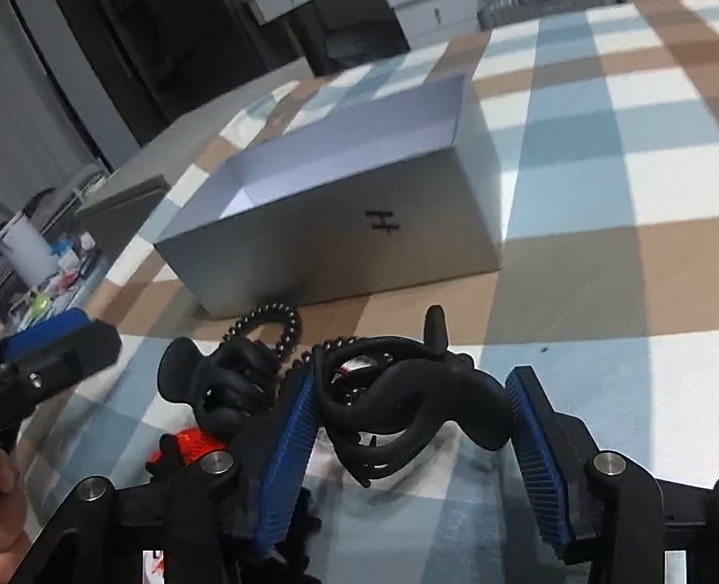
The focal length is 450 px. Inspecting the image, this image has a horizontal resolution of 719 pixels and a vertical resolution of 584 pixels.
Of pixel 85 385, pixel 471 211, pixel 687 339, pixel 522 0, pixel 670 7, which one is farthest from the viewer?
pixel 522 0

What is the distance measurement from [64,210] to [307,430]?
1.834 meters

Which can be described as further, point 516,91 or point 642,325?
point 516,91

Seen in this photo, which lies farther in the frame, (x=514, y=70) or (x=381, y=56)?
(x=381, y=56)

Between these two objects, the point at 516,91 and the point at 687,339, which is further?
the point at 516,91

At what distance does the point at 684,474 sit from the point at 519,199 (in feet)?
0.542

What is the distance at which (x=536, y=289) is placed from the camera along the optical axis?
0.175 m

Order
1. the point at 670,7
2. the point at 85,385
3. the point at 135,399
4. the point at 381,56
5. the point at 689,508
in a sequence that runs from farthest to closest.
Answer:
the point at 381,56
the point at 670,7
the point at 85,385
the point at 135,399
the point at 689,508

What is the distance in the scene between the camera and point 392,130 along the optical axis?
0.258 meters

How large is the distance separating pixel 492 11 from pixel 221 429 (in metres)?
1.478

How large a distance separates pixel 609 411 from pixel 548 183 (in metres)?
0.140

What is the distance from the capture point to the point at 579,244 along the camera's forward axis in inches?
7.11

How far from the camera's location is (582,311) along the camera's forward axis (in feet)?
0.511

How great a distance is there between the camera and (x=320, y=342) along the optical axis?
8.51 inches

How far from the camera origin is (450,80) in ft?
0.738

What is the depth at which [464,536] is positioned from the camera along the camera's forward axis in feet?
0.391

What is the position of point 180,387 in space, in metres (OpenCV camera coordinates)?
(-0.081, 0.043, 0.187)

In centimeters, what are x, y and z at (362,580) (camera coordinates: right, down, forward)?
(-0.2, 9.3, 12.3)

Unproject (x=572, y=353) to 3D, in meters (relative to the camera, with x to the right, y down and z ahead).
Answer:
(0.075, 0.023, 0.146)

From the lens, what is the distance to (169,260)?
247 millimetres

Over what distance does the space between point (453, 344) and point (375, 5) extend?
2.214 metres

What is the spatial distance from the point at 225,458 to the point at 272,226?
0.144m

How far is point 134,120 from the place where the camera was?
8.337 feet
